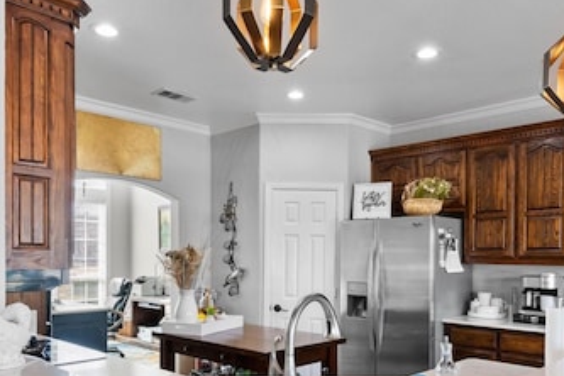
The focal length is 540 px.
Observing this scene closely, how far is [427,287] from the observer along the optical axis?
449 cm

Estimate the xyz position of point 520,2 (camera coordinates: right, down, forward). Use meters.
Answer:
(1.32, -1.01, 3.09)

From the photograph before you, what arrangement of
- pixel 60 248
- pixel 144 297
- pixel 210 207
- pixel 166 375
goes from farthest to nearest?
pixel 144 297 > pixel 210 207 > pixel 60 248 > pixel 166 375

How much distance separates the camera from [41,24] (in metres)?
2.32

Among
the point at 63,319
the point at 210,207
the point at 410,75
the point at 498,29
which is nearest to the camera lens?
the point at 498,29

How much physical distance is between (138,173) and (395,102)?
258 cm

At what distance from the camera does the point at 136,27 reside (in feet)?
11.7

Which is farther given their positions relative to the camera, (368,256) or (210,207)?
(210,207)

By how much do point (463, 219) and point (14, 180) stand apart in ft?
12.9

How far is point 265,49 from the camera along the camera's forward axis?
1.48 m

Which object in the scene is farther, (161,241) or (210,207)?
(161,241)

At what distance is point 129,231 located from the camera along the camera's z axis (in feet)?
33.6

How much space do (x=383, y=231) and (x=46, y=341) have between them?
3294mm

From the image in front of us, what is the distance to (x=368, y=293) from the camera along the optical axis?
479 centimetres

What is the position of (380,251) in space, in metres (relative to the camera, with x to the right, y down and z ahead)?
(0.88, 0.58, 4.76)

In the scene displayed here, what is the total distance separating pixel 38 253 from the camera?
2.16m

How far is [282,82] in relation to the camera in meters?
4.56

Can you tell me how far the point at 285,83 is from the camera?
4.60m

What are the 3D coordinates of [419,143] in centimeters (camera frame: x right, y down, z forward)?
(138, -43, 544)

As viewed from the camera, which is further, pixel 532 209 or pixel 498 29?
pixel 532 209

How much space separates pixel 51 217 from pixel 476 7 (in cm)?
252

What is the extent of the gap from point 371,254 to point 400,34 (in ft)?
6.63

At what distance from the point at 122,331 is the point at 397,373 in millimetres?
6044
